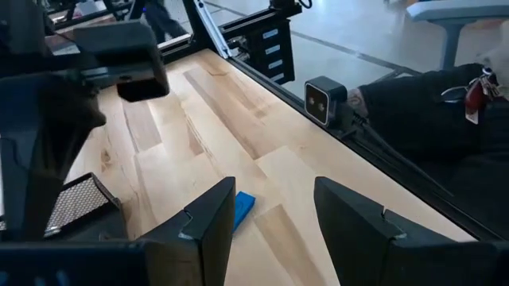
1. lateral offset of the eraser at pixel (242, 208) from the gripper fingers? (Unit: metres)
0.024 m to the left
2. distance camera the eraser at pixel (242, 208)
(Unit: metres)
0.251 m
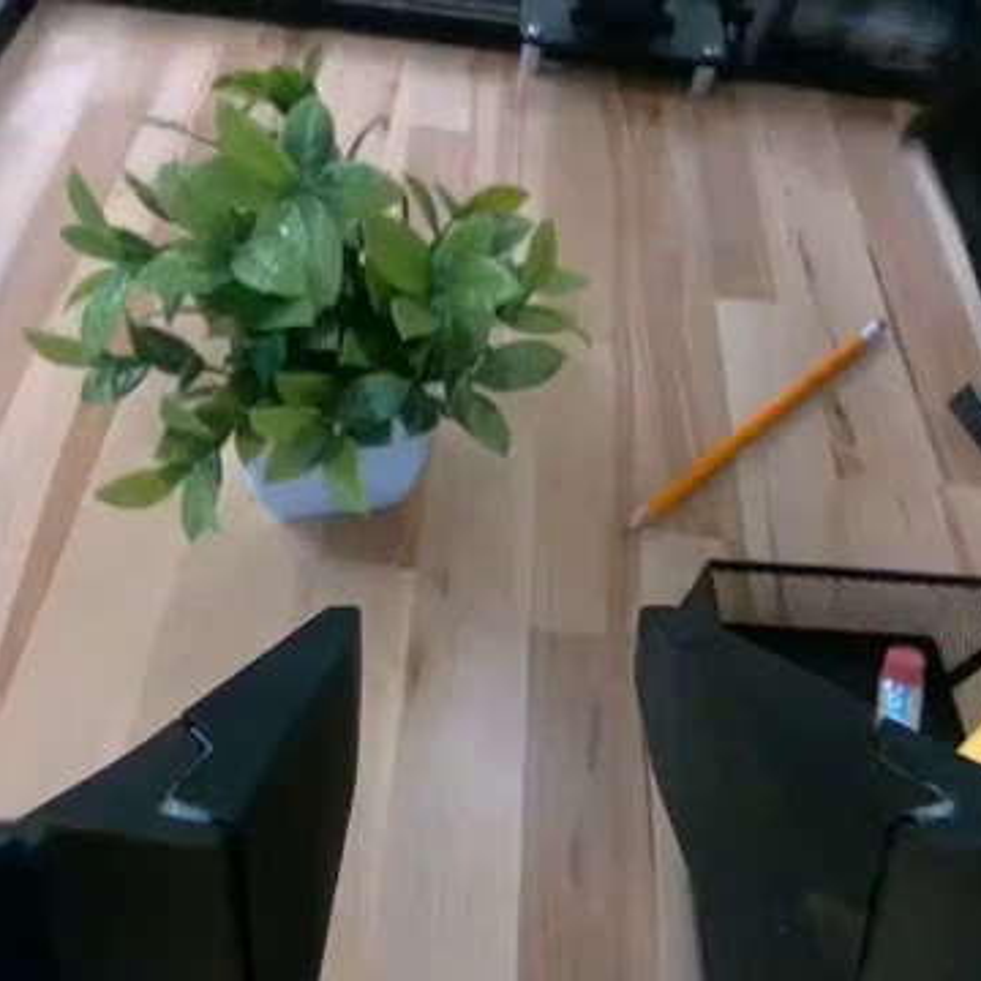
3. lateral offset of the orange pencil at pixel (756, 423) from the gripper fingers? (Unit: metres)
0.130 m to the right
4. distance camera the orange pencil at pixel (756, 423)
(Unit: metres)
0.391 m
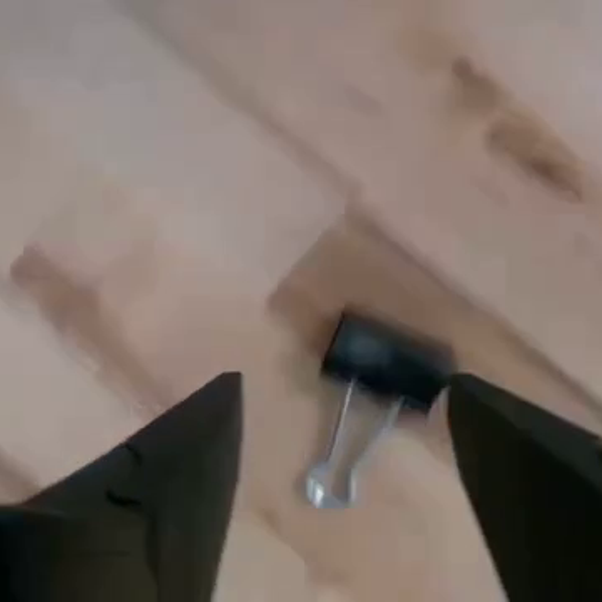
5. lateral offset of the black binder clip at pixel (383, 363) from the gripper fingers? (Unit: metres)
0.013 m to the right
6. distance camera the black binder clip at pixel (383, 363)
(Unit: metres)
0.151 m
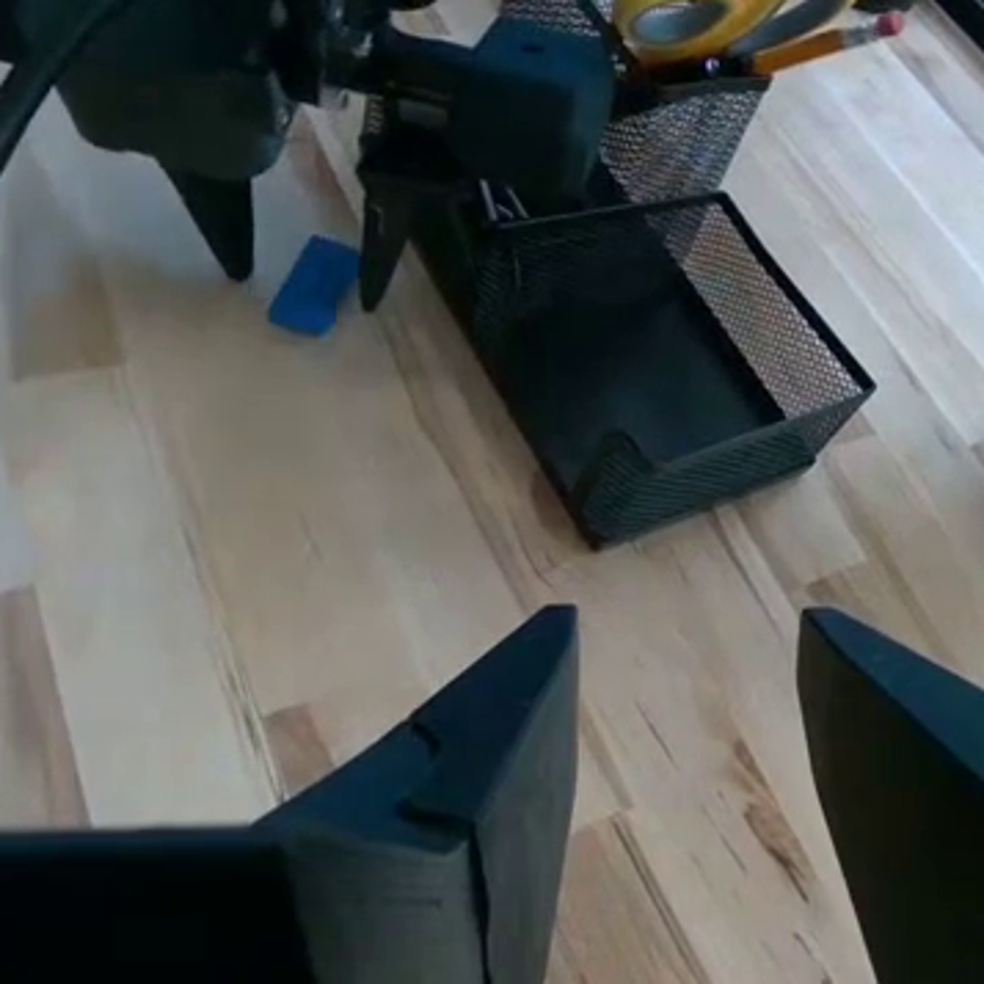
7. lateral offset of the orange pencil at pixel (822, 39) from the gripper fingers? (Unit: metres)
0.055 m to the right
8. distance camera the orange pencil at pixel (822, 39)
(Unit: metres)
0.284 m
